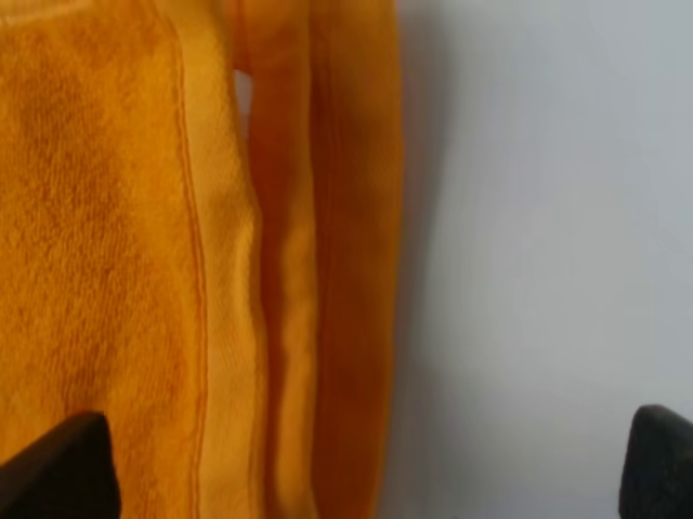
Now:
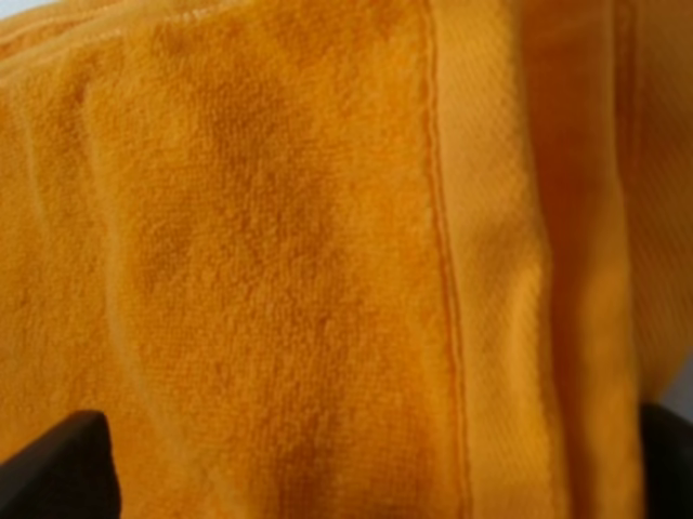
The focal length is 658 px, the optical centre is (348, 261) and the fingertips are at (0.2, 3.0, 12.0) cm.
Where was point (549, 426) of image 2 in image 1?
[256, 332]
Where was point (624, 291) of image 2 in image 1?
[309, 242]
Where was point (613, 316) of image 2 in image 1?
[301, 259]
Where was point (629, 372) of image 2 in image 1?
[311, 296]
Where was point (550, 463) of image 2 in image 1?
[256, 357]
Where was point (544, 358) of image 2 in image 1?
[253, 286]
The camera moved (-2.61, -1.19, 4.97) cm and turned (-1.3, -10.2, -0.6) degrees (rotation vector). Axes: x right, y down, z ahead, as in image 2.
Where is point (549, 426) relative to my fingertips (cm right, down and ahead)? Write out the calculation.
Same point in image 1: (256, 332)
Lens distortion: small
Corrected for the turn = (256, 332) rotated by (1.3, 10.2, 0.6) degrees = (373, 316)
Shift in x = 373 - 549 = -176 px
Pixels from centre = 373 - 348 = 25 px
Depth = (focal length × move right - pixels from centre × move ahead) / shift = (658 × (-2.61) - 25 × 4.97) / (-176) = (-1717.38 - 124.25) / (-176) = -1841.63 / (-176) = 10.5 cm
Right of the camera = (x - centre x) × depth / focal length = (549 - 348) × 10.5 / 658 = 3.2 cm
Down from the camera = (y - centre y) × depth / focal length = (426 - 261) × 10.5 / 658 = 2.6 cm
From the fingertips = (right, down, depth) - fingertips = (3.2, 2.6, 10.5) - (0.2, 3.0, 12.0) = (3.0, -0.4, -1.5) cm
Would the fingertips close on that exact spot? maybe
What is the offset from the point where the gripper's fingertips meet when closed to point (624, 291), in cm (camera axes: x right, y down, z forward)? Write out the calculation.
Same point in image 1: (309, 242)
Lens distortion: small
Corrected for the turn = (309, 242) rotated by (1.3, 10.2, 0.6) degrees = (427, 227)
Shift in x = 427 - 624 = -197 px
Pixels from centre = 427 - 348 = 79 px
Depth = (focal length × move right - pixels from centre × move ahead) / shift = (658 × (-2.61) - 79 × 4.97) / (-197) = (-1717.38 - 392.63) / (-197) = -2110.01 / (-197) = 10.7 cm
Right of the camera = (x - centre x) × depth / focal length = (624 - 348) × 10.7 / 658 = 4.5 cm
Down from the camera = (y - centre y) × depth / focal length = (291 - 261) × 10.7 / 658 = 0.5 cm
From the fingertips = (right, down, depth) - fingertips = (4.5, 0.5, 10.7) - (0.2, 3.0, 12.0) = (4.3, -2.5, -1.3) cm
Would the fingertips close on that exact spot? no
